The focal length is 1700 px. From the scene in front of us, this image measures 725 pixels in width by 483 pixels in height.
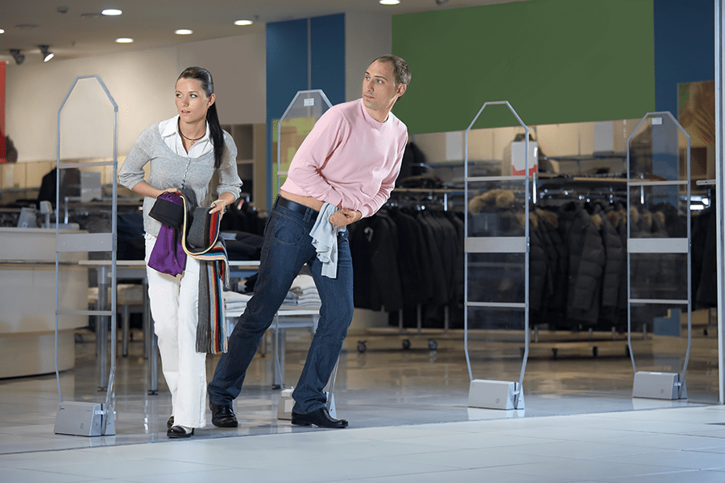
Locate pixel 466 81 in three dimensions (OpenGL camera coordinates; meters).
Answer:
(0.87, 1.35, -14.37)

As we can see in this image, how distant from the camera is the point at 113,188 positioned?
6171mm

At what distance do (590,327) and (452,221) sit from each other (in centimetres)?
143

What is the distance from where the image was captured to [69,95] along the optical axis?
6567 millimetres

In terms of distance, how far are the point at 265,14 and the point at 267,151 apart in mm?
1420

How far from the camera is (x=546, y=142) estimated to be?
48.3 ft

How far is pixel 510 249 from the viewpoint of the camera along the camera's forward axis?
7.98 meters

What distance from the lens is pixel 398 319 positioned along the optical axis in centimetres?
1525

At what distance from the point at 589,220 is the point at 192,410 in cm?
733

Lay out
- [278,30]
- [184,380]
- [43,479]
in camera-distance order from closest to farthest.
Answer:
[43,479]
[184,380]
[278,30]

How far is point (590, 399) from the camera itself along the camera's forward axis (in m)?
8.43

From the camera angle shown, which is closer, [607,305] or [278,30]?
[607,305]

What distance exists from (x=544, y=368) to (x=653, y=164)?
8.09ft

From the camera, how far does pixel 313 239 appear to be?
626cm

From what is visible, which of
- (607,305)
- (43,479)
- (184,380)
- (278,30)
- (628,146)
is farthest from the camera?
(278,30)

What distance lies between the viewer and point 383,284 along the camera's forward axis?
45.3 ft

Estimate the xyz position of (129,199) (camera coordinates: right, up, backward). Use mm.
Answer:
(-2343, 425, -17113)

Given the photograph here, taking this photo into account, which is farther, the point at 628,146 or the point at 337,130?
the point at 628,146

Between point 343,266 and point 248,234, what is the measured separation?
12.5ft

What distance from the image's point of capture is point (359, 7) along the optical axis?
15285mm

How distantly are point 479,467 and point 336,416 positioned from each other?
2.16 m

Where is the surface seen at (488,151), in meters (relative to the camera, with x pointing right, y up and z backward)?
(0.67, 0.47, -9.01)
